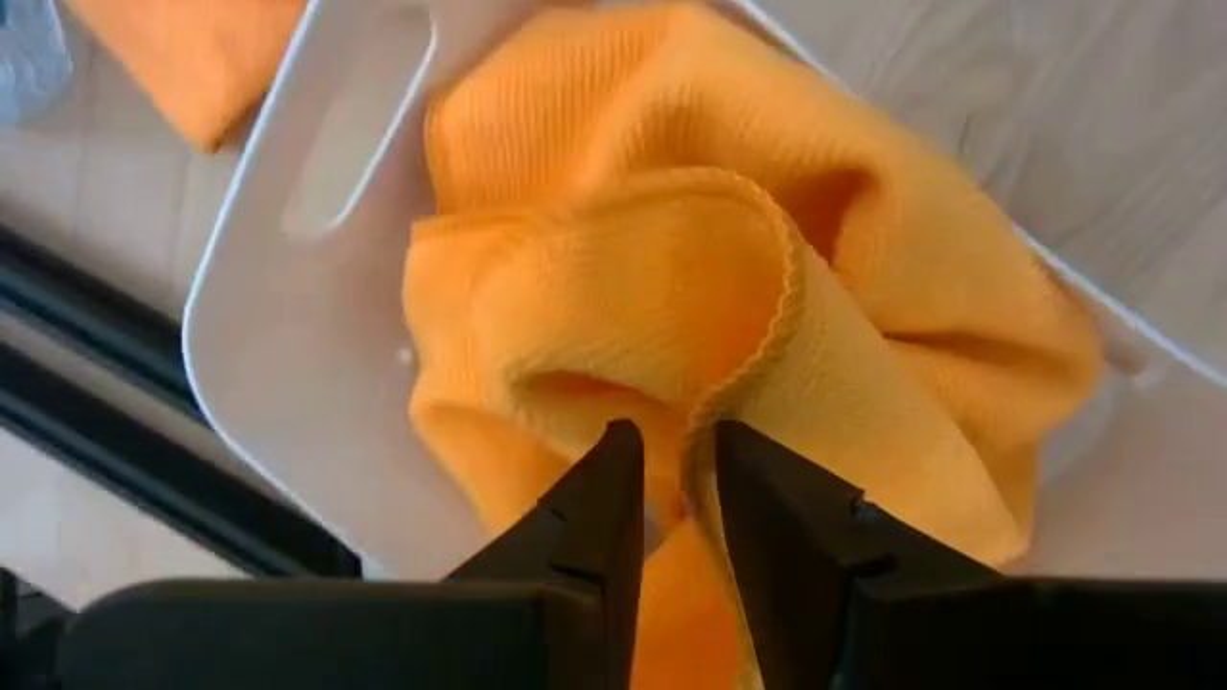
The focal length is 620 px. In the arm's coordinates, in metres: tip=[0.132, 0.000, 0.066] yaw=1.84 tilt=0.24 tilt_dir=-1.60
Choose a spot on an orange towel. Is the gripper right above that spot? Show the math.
Orange towel: pixel (729, 288)
Where the gripper would land: (676, 460)
Offset right in the picture ≈ 0.007 m
Offset up in the picture ≈ 0.028 m
Picture right, in the arm's axes = (cos(yaw), sin(yaw)) = (cos(1.84), sin(1.84)) = (-0.266, 0.964)
Picture up, in the arm's axes = (-sin(yaw), cos(yaw)) = (-0.964, -0.266)
Move = offset right * picture right + offset up * picture up = 0.007 * (-0.266, 0.964) + 0.028 * (-0.964, -0.266) = (-0.029, -0.001) m
Target = tip + move = (0.132, 0.000) + (-0.029, -0.001) = (0.103, -0.001) m
Length of the move = sqrt((-0.029)^2 + (-0.001)^2) = 0.029 m
Lined up (within 0.02 m)? 0.029 >= 0.02, so no
